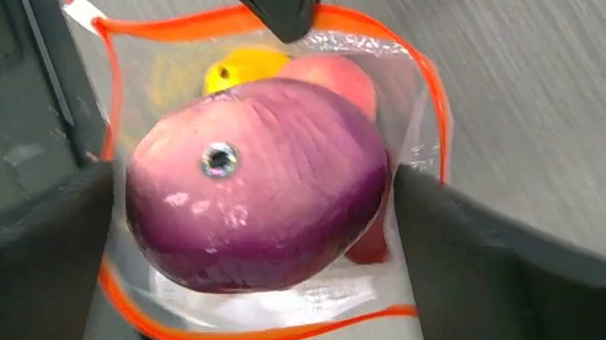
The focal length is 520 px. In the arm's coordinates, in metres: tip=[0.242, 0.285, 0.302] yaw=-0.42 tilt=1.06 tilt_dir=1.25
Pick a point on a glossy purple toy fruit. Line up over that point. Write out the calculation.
Glossy purple toy fruit: at (260, 186)
Going straight down, the gripper lands at: (252, 176)
Offset right in the picture ≈ 0.007 m
Offset up in the picture ≈ -0.003 m
Picture right, in the arm's axes = (cos(yaw), sin(yaw)) = (cos(-0.42), sin(-0.42)) = (0.913, -0.408)
Picture up, in the arm's axes = (-sin(yaw), cos(yaw)) = (0.408, 0.913)
Move = offset right × picture right + offset up × picture up = 0.007 × (0.913, -0.408) + (-0.003) × (0.408, 0.913) = (0.005, -0.006) m
Goal = tip + move = (0.242, 0.285) + (0.005, -0.006) = (0.247, 0.279) m
Length of the move = √(0.005² + (-0.006)²) = 0.008 m
Lined up to begin with (within 0.02 m)? 0.008 < 0.02, so yes
